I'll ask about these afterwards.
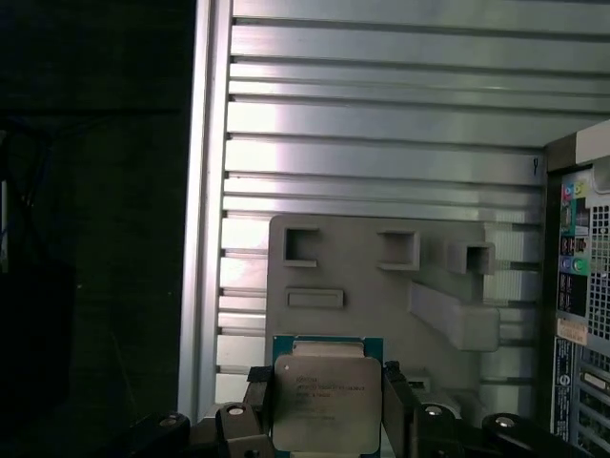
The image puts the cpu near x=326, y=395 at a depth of 14.8 centimeters.
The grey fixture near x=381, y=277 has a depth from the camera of 37.9 centimeters.
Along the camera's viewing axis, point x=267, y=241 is 38.8 centimeters out.
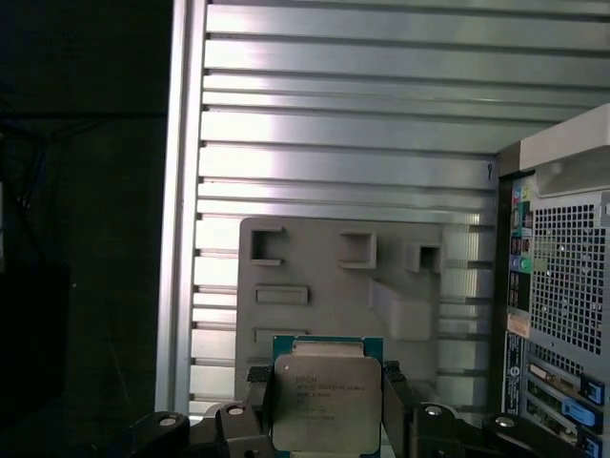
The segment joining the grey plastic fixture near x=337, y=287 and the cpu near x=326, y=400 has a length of 26.0 centimeters.
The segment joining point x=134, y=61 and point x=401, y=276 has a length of 123.9 centimeters.
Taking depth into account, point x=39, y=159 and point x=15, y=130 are 14.3 centimeters apart.
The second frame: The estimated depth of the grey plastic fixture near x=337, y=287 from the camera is 40.7 centimeters.
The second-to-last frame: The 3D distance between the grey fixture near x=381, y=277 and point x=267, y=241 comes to 12.1 centimeters.
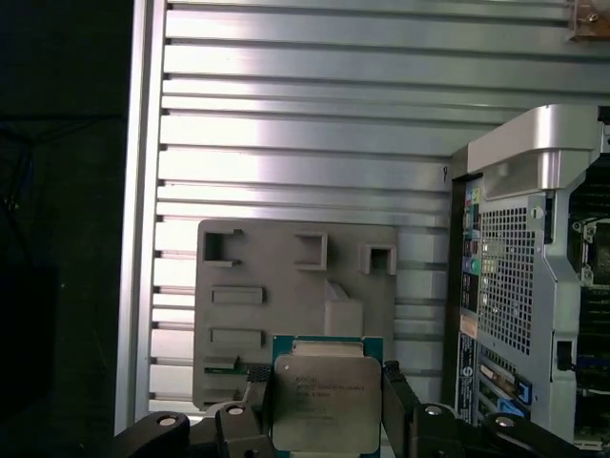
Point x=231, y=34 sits 42.2 centimeters from the camera.
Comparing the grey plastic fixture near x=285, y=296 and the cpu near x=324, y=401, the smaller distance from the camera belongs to the cpu.
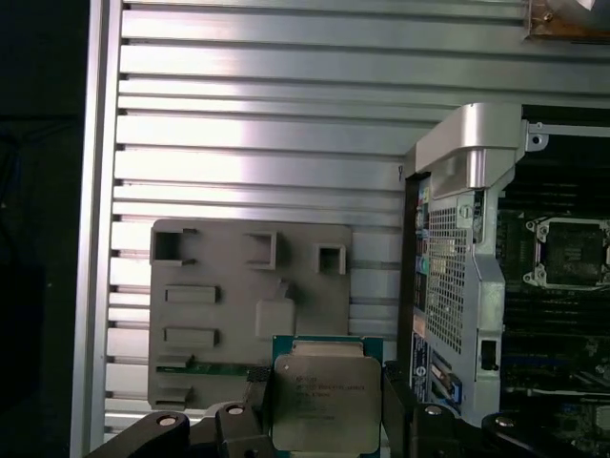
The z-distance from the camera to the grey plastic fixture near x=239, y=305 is 41.4 centimeters.
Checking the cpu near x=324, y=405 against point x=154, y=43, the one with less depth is the cpu near x=324, y=405.
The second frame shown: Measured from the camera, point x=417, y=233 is 40.9 centimeters away.
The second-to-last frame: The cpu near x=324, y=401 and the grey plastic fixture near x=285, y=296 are 26.6 centimeters apart.
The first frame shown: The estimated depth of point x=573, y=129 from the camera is 38.6 centimeters.
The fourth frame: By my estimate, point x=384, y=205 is 42.0 centimeters from the camera.
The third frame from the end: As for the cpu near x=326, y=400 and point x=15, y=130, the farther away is point x=15, y=130.
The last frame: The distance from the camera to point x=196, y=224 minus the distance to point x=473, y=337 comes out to 16.2 centimeters.
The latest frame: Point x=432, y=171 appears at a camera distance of 35.6 centimeters.
